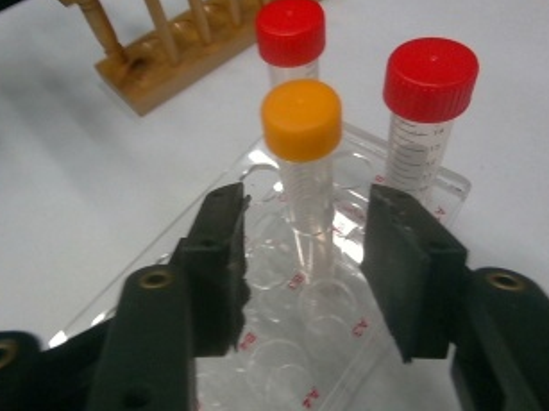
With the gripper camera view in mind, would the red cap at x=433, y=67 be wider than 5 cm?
nope
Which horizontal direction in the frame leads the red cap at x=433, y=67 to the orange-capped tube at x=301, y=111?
left
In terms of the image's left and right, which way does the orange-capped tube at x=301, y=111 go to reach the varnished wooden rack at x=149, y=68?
left
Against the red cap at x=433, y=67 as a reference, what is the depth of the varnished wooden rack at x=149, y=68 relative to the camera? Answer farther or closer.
farther
